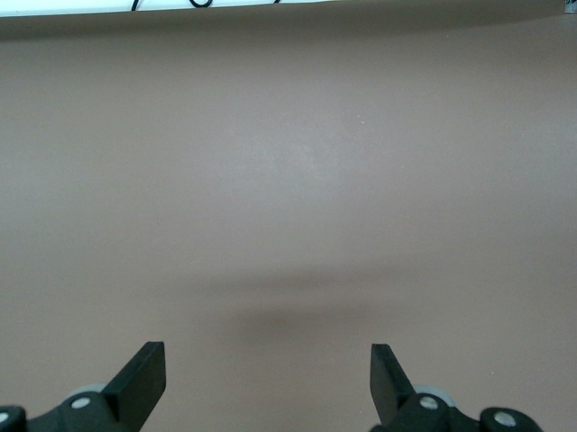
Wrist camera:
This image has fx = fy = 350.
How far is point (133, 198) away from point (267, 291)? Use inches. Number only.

10.5

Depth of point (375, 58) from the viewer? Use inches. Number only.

22.2

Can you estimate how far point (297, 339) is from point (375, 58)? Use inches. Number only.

18.9

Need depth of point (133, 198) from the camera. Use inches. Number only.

22.6

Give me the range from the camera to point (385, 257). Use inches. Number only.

22.6

